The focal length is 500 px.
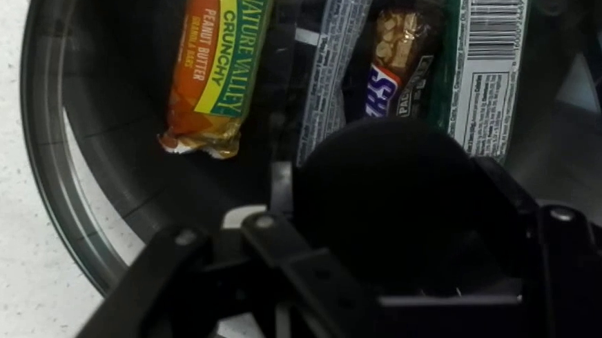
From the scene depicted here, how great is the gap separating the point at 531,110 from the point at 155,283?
246mm

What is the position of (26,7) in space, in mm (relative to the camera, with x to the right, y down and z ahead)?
(-143, -84, 254)

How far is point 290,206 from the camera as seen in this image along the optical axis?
14.2 centimetres

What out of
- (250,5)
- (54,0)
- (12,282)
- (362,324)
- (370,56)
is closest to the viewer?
(362,324)

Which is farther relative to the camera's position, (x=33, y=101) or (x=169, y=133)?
(x=169, y=133)

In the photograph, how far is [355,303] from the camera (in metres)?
0.088

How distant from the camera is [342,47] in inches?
9.42

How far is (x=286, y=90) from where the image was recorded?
258 millimetres

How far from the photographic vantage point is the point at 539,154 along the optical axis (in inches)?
11.25

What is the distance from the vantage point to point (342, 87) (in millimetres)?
250

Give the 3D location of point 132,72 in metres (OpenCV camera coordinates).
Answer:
(-0.088, -0.050, 0.257)

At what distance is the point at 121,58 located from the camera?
253mm

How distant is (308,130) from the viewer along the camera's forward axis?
0.259 metres

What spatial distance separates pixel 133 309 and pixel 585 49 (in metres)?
0.259

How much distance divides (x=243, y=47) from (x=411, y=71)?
3.29 inches

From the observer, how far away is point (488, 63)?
0.814ft

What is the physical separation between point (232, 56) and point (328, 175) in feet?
0.362

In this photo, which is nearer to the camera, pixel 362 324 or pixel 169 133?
pixel 362 324

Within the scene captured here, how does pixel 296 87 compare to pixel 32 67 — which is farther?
pixel 296 87

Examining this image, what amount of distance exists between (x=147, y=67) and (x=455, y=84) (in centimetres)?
15.9

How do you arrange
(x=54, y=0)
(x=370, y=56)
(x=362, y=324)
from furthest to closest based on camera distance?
(x=370, y=56) > (x=54, y=0) > (x=362, y=324)

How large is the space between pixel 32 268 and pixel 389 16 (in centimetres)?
26.0

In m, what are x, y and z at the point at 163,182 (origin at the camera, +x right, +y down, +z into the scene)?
(-0.073, 0.007, 0.267)
